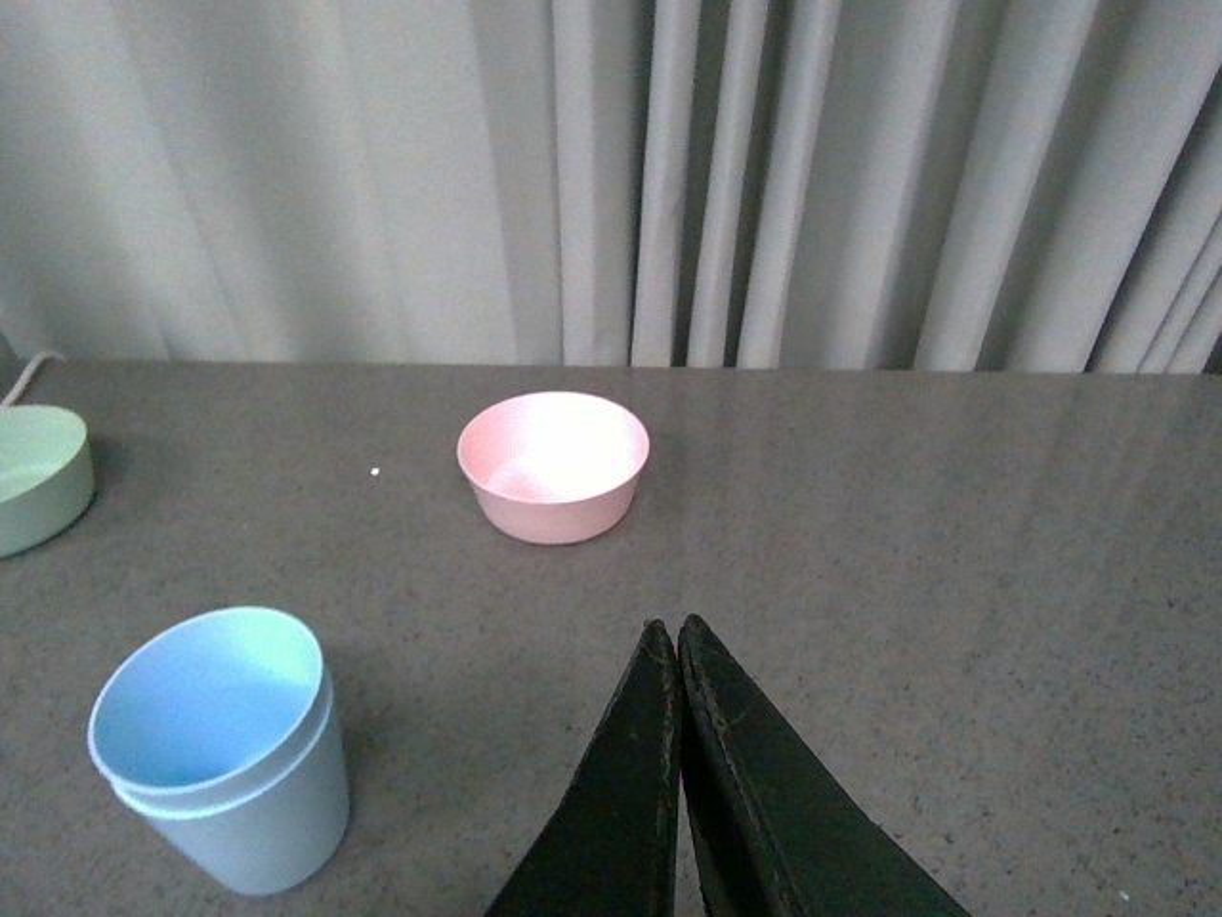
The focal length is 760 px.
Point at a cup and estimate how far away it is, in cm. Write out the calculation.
Position in the image: (214, 726)
Endpoints: (146, 646), (340, 840)
Size in pixels = sqrt((340 - 146)^2 + (840 - 646)^2) = 274 px
Real size ≈ 10.7 cm
Depth = focal length * real size / size in pixels = 760 * 10.7 / 274 = 29.7 cm
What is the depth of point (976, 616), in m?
0.418
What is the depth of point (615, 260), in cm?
58.9
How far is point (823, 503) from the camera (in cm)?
49.6
